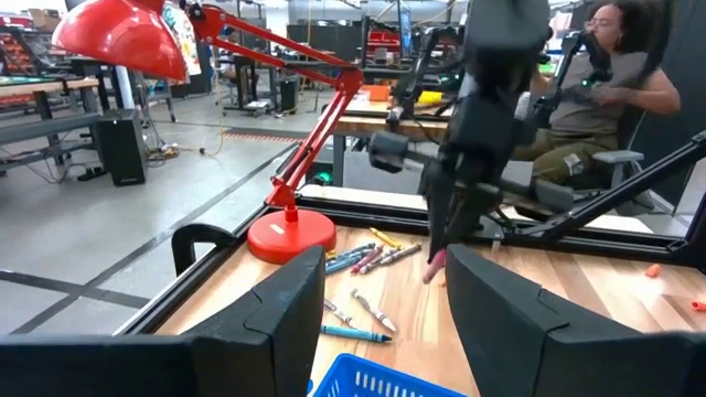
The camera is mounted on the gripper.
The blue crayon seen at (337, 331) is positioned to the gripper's left.
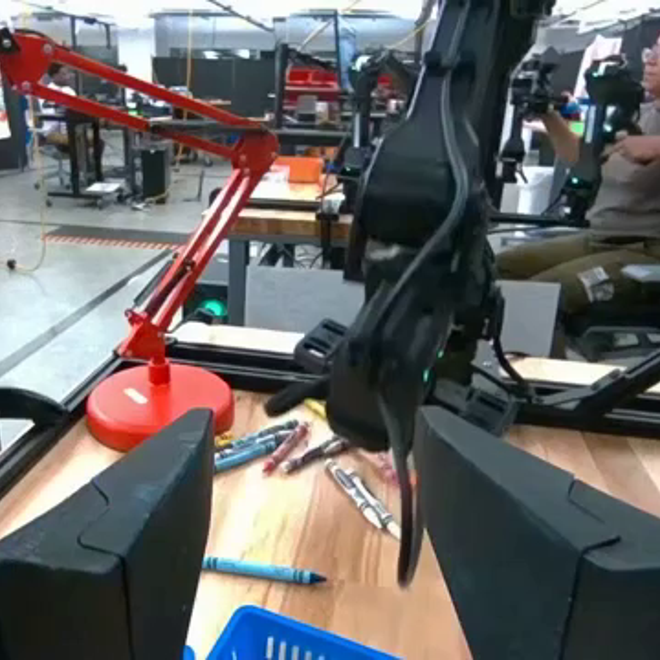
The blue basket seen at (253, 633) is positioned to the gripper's left.
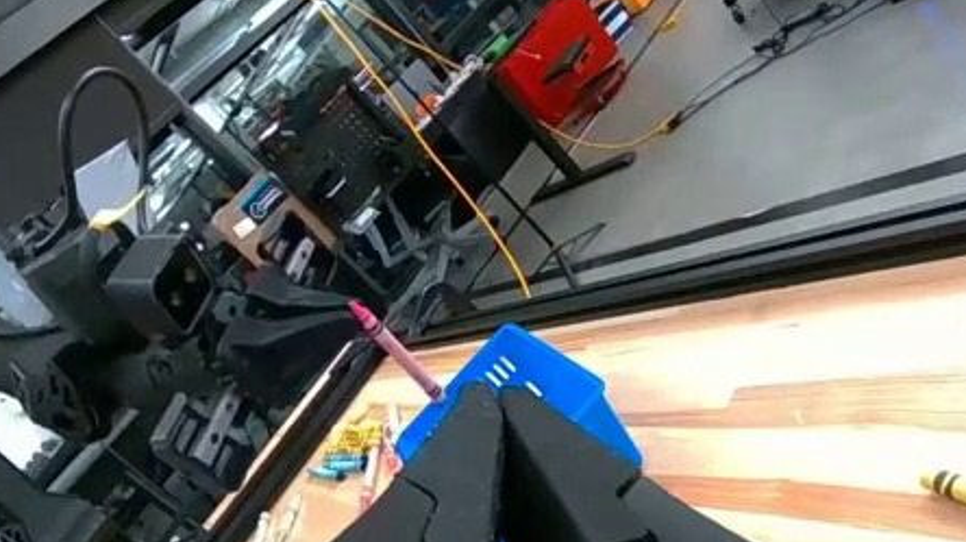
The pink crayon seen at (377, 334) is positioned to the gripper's left.
